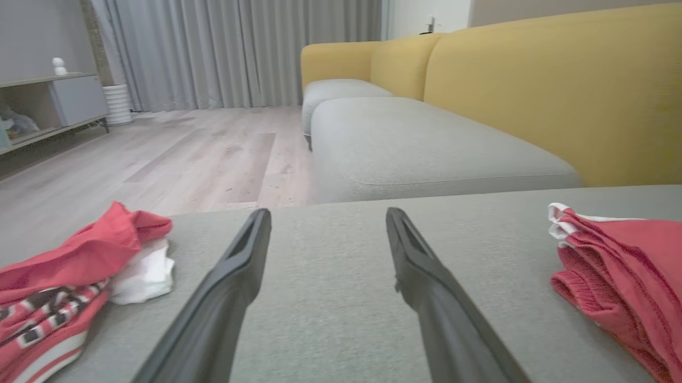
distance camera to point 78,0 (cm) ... 233
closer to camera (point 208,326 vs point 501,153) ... point 208,326
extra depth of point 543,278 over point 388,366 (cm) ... 7
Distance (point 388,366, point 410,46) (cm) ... 190
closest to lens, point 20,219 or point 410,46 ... point 20,219
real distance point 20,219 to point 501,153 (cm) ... 178
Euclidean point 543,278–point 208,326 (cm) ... 29
